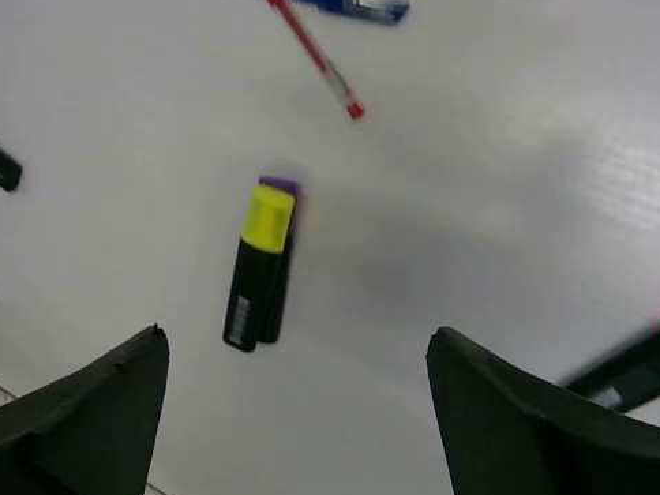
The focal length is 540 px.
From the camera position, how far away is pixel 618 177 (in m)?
0.266

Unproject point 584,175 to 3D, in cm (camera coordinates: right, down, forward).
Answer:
(12.6, -3.6, 27.1)

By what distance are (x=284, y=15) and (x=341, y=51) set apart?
1.64 inches

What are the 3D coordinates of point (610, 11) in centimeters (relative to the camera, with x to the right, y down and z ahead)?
(13.1, -11.1, 25.8)

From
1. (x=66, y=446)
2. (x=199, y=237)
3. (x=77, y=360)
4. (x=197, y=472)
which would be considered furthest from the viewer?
(x=77, y=360)

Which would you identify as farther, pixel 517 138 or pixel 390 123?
pixel 390 123

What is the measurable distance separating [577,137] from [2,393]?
48.9 cm

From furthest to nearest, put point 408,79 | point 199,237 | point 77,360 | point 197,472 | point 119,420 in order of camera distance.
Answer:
point 77,360 → point 197,472 → point 199,237 → point 408,79 → point 119,420

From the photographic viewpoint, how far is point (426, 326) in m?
0.311

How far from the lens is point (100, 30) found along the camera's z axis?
367 mm

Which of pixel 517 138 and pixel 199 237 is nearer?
pixel 517 138

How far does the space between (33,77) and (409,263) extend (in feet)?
1.033

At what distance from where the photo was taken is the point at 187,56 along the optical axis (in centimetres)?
34.4

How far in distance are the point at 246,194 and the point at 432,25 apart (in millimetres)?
147

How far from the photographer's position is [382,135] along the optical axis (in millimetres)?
305

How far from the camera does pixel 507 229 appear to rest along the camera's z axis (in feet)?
0.944

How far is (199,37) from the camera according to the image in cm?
33.9

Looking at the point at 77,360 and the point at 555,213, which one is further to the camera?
the point at 77,360

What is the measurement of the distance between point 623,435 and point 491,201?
22.4 centimetres

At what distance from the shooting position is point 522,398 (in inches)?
3.69

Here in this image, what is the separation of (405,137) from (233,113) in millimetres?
111

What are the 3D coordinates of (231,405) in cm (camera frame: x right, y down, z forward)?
(-6.9, 11.1, 37.0)

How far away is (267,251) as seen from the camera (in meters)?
0.308
